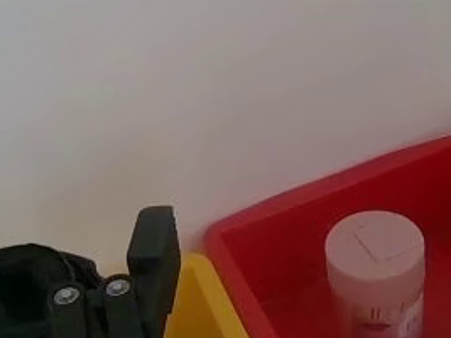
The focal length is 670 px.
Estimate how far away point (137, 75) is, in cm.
31.4
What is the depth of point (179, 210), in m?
0.361
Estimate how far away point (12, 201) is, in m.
0.310
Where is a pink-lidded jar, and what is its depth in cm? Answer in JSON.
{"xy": [375, 250], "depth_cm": 33.5}
